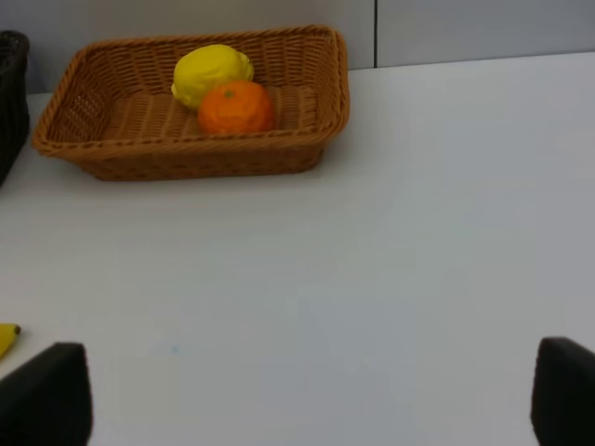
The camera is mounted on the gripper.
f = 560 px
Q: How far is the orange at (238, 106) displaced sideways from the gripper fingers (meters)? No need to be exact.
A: Roughly 0.06 m left.
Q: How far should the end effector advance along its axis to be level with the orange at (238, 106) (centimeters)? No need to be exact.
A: Something like 43 cm.
